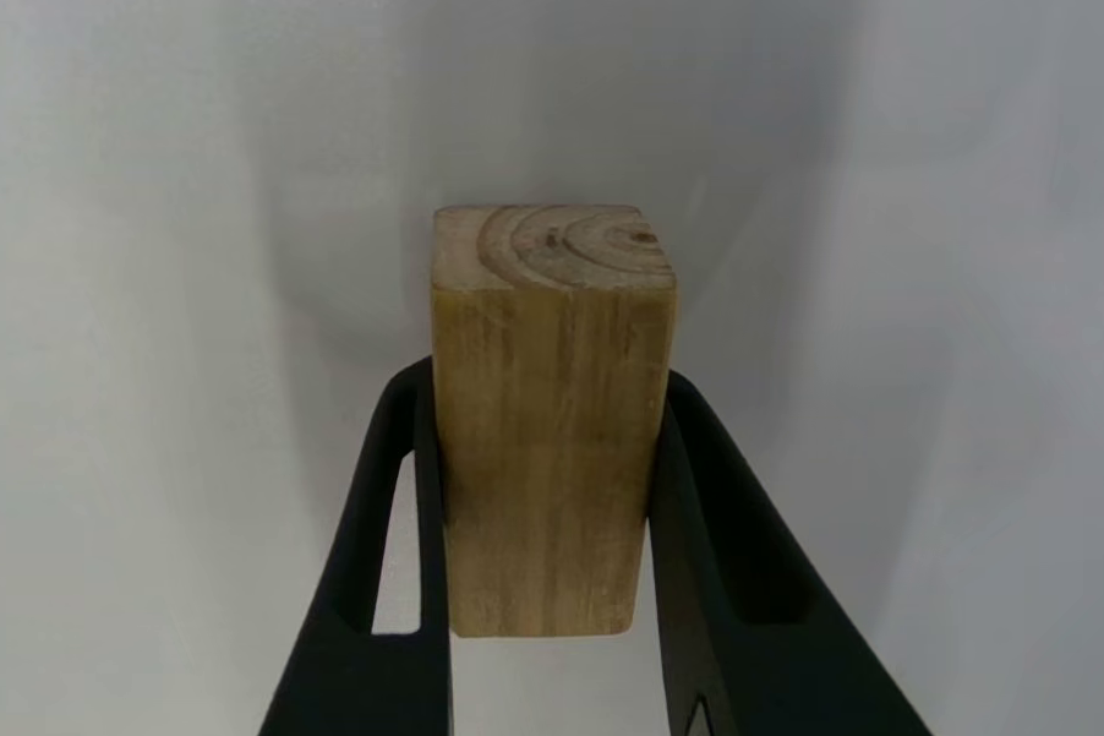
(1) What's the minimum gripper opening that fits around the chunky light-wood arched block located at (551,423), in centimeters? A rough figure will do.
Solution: Around 3 centimeters across.
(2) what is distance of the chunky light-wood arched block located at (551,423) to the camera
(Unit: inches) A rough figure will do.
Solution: Maybe 4 inches.
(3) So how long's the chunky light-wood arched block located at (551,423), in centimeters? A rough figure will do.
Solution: Looks like 6 centimeters.
